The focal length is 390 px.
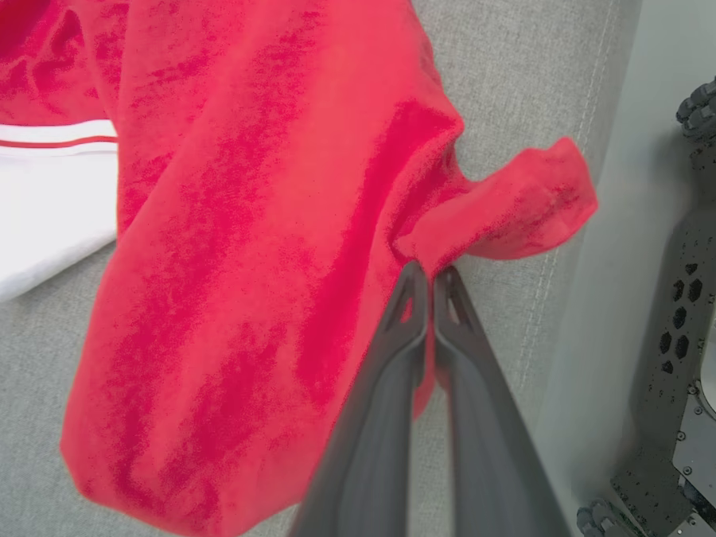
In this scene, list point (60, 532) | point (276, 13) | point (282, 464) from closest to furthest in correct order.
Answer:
point (282, 464), point (276, 13), point (60, 532)

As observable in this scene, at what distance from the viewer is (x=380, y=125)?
0.565 ft

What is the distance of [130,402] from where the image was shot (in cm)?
16.9

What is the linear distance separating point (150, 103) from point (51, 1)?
9.5 cm

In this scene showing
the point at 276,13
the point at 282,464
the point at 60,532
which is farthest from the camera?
the point at 60,532

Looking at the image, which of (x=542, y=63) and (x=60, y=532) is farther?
(x=60, y=532)

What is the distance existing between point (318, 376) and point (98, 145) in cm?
16.6

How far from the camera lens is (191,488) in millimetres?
169

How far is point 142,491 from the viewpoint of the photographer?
16.6cm

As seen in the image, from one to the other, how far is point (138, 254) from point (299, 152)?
8.0cm

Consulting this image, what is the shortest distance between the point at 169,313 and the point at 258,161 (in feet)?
0.246

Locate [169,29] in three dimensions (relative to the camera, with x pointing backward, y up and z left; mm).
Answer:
(-205, 122, 95)

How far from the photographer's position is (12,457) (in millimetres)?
229

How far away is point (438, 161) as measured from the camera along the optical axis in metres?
0.158

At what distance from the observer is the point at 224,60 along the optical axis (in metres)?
0.204

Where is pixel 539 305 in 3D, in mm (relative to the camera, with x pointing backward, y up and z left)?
(-202, -21, -100)

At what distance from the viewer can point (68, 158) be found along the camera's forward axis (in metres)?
0.219

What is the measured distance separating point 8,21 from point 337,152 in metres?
0.200

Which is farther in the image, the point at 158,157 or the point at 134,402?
the point at 158,157

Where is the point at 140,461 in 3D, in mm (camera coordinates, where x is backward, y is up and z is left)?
(-167, -76, 85)

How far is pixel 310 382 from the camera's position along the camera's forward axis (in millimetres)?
173

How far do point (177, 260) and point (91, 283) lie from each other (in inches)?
3.21

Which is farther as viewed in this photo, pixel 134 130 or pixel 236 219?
pixel 134 130
